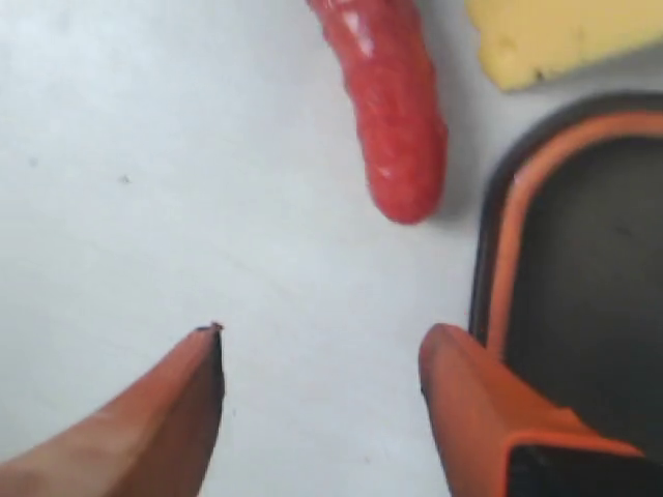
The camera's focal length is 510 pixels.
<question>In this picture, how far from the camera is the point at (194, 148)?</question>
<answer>~19.6 cm.</answer>
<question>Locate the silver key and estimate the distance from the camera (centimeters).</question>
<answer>Not visible.</answer>
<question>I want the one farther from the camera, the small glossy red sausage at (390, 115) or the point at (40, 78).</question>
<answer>The point at (40, 78).</answer>
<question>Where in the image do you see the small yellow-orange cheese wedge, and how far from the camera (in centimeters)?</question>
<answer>(549, 36), 15.0 cm</answer>
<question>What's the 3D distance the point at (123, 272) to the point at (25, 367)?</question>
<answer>~7.4 cm.</answer>
